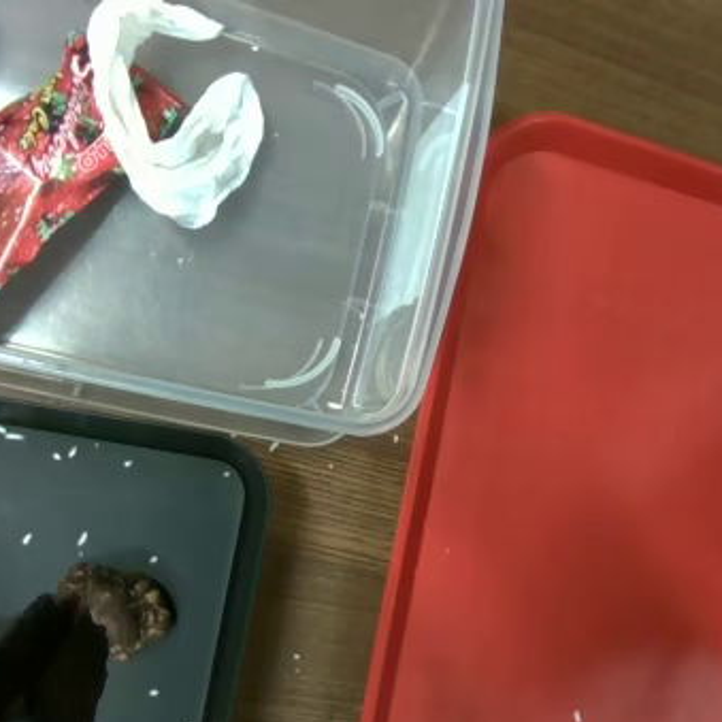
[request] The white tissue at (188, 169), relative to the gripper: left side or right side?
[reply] left
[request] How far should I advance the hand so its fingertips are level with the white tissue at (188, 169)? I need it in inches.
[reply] 8.6
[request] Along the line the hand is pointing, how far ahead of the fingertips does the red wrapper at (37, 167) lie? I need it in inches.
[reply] 8.3
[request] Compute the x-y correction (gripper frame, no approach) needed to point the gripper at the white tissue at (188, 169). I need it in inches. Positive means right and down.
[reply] -3.9, -1.1
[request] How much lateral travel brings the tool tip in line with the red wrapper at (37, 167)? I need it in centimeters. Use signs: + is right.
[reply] -15.7
